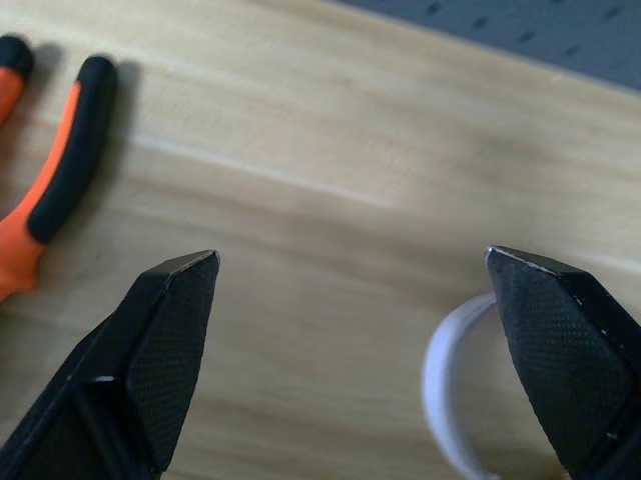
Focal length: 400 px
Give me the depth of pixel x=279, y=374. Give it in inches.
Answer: It's roughly 6in from the lens.
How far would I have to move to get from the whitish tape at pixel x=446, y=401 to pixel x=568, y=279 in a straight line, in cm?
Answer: It's about 10cm.
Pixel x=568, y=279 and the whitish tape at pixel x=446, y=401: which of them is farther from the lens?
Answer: That's the whitish tape at pixel x=446, y=401.
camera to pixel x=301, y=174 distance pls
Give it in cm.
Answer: Looks like 18cm.
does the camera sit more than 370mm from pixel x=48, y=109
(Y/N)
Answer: N
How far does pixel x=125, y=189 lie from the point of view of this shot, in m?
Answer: 0.16m or so.
